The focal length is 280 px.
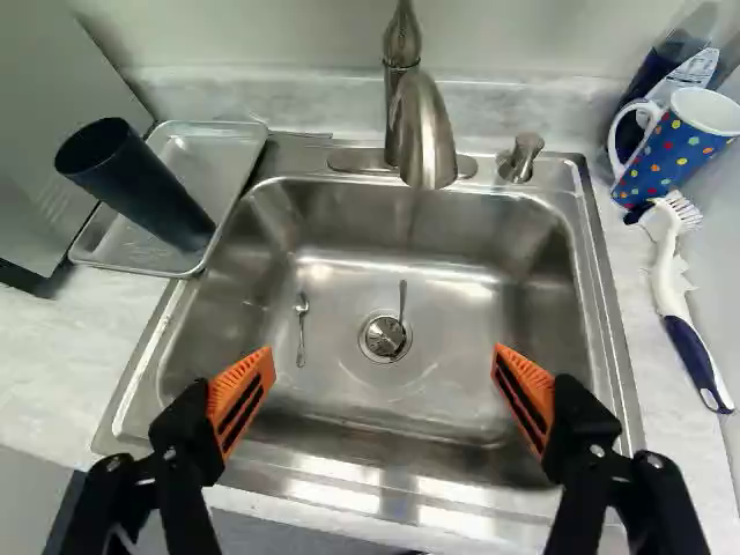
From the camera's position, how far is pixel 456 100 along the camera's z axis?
1.480ft

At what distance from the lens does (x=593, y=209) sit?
426 millimetres

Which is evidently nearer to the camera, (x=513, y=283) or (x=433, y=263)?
(x=513, y=283)

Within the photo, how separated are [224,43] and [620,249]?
0.70 meters

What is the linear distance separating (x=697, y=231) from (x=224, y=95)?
2.527ft

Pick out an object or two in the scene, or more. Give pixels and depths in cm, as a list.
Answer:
- faucet (422, 134): 23.1 cm
- dish brush (672, 285): 34.6 cm
- dark blue cup (126, 186): 30.6 cm
- spoon (302, 324): 59.6 cm
- metal sink (452, 311): 58.7 cm
- metal tray (237, 156): 51.1 cm

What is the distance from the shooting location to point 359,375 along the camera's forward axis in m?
0.56

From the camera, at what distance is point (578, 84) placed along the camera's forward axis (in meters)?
0.41

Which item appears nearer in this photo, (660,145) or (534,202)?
(660,145)

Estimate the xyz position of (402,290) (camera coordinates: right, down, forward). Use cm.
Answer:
(5.0, 0.3, 61.4)

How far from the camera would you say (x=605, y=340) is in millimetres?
342

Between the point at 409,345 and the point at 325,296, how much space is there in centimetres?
21.3

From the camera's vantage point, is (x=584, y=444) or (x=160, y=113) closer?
(x=584, y=444)

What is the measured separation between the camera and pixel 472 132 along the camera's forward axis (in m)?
0.49

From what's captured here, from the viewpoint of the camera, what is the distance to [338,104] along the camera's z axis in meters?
0.49

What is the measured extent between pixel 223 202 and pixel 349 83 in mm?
290

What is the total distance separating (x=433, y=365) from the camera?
55.0 cm

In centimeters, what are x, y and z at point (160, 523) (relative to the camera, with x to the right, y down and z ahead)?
(-80.5, 85.4, 98.3)
